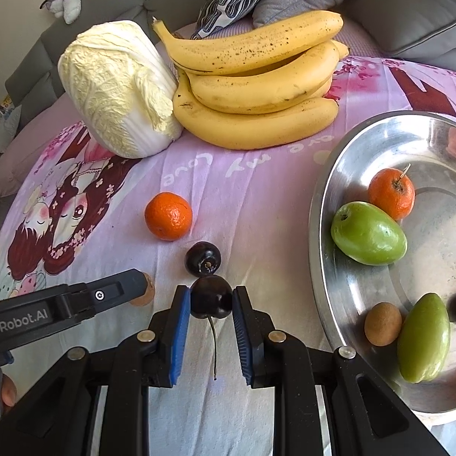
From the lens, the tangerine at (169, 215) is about 0.174 m away.
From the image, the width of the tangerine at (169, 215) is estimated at 0.038 m.
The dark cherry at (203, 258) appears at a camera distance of 0.163 m.
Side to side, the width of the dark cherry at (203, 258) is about 0.027 m.
